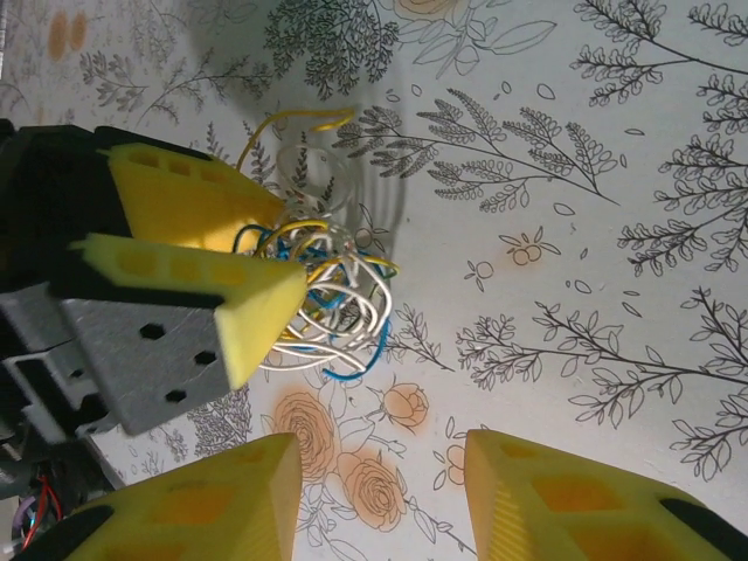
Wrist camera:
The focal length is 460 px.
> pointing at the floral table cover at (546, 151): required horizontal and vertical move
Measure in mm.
right 51 mm, up 49 mm
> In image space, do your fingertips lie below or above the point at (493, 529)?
above
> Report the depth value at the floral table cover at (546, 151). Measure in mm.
139 mm
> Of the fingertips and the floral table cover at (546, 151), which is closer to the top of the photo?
the floral table cover at (546, 151)
